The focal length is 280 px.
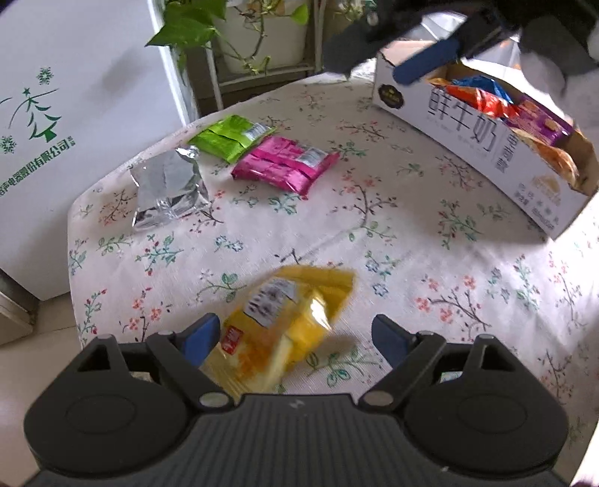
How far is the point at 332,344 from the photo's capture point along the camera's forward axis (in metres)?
0.160

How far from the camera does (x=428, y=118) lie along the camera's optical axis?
261 mm

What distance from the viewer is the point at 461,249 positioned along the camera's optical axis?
0.192 meters

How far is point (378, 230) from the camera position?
20.5 cm

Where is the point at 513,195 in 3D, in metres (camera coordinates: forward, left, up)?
(0.215, -0.219, 0.056)

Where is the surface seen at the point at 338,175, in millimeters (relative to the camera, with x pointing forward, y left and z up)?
(244, -39, 69)

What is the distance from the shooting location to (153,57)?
234 mm

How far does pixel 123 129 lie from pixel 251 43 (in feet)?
1.249

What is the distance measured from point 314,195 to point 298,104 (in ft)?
0.631

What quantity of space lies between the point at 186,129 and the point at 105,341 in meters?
0.328

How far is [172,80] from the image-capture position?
0.278 metres

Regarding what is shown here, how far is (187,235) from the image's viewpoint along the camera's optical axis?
8.48 inches

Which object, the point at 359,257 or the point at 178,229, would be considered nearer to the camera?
the point at 359,257

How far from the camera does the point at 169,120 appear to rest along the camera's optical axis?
311 millimetres

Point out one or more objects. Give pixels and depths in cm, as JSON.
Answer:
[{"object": "silver packet", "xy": [169, 187], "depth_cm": 21.1}, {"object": "white cardboard box", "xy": [468, 150], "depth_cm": 23.8}, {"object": "pink packet", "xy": [285, 165], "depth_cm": 23.5}, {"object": "green packet", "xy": [232, 137], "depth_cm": 28.0}, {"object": "yellow snack packet", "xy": [285, 322], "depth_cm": 13.1}]

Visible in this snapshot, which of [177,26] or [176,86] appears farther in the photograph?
[176,86]

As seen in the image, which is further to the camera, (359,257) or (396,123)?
(396,123)

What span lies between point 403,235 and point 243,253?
0.121 m
